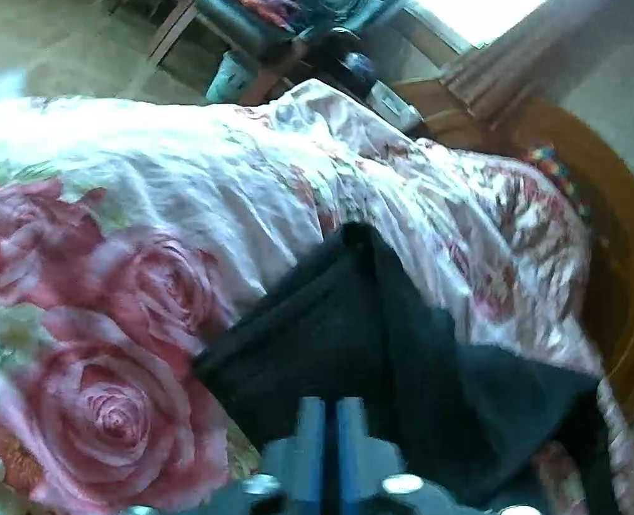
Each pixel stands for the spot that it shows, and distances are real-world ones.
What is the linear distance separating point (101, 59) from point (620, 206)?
247.8cm

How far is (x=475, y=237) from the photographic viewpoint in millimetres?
622

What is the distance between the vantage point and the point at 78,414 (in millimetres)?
121

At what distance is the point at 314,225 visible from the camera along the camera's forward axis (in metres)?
0.270

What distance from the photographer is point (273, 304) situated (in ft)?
0.661

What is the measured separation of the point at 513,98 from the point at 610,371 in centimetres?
148.2

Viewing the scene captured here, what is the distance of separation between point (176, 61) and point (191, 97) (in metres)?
0.332

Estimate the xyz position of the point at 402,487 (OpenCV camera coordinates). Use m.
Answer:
(0.018, 0.047, 0.069)

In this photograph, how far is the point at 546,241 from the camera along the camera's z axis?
1233mm

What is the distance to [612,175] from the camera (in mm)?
1404

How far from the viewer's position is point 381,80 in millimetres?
1839

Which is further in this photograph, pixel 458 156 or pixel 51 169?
pixel 458 156

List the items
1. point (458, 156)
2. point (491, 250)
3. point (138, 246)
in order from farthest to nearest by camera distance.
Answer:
point (458, 156)
point (491, 250)
point (138, 246)

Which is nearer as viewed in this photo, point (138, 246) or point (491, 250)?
point (138, 246)

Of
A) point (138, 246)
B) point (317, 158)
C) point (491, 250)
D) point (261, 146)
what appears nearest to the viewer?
point (138, 246)

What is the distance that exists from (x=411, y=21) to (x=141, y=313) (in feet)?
6.823

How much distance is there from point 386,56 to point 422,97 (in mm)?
315

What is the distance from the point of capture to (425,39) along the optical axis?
1.707 m

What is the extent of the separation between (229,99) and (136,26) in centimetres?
88.2

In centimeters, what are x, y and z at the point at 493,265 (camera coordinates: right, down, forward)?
(31.1, 0.8, 63.4)

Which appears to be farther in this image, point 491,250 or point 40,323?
point 491,250

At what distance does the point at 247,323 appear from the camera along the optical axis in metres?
0.188

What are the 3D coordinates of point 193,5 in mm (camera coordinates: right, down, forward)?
(-579, -1202, 1469)
